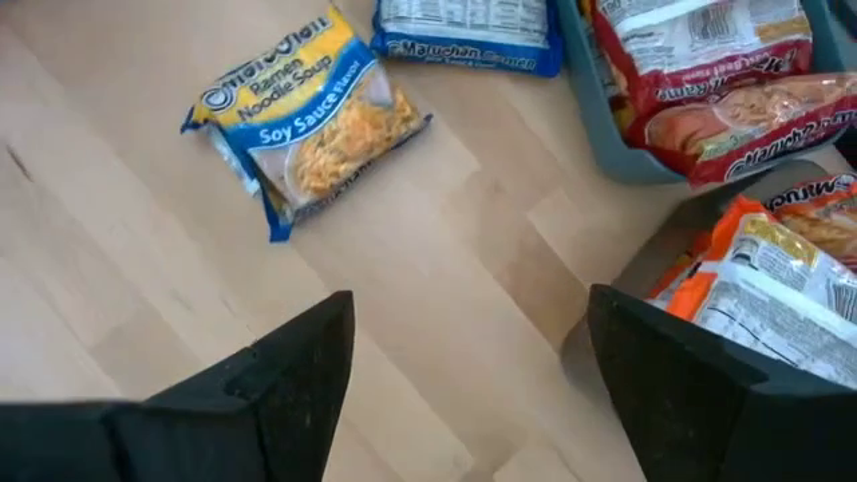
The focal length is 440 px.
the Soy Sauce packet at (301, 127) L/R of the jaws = left
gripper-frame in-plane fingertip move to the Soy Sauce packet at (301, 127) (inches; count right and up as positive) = -3.5, 1.1
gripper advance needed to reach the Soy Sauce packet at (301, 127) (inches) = 7.2
